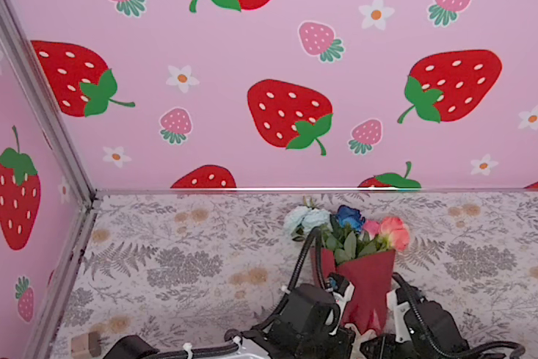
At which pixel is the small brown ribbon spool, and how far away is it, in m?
(92, 341), 0.988 m
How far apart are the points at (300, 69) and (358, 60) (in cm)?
11.3
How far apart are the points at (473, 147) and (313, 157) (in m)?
0.356
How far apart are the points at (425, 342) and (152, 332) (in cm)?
54.5
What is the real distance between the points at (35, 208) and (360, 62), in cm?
71.0
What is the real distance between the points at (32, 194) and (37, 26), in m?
0.316
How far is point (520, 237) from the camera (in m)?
1.170
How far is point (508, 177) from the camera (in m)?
1.261
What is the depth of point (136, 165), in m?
1.231
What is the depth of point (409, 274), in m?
1.094
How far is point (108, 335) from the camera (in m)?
1.009
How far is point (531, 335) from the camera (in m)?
1.016
